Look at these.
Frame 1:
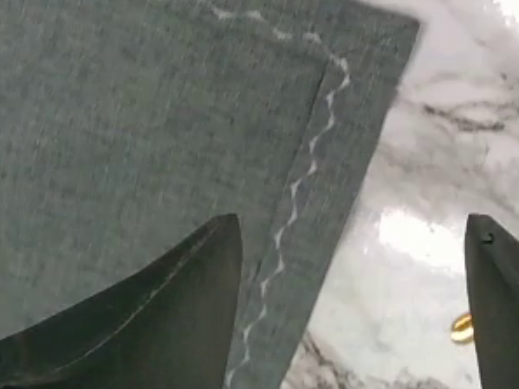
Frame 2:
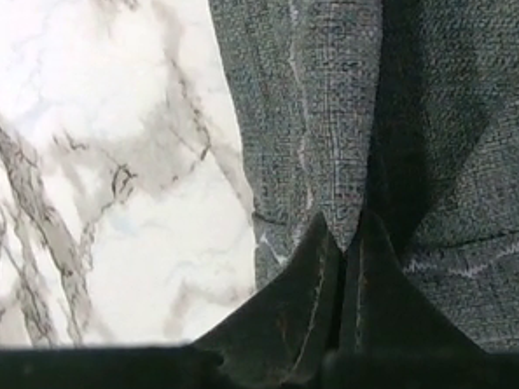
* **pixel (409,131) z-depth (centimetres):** 15.3
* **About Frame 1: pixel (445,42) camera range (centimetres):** 23.5
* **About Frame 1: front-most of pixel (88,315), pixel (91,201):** pixel (88,315)
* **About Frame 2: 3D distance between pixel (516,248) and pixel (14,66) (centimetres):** 17.2
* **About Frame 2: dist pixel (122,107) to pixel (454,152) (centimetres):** 11.0
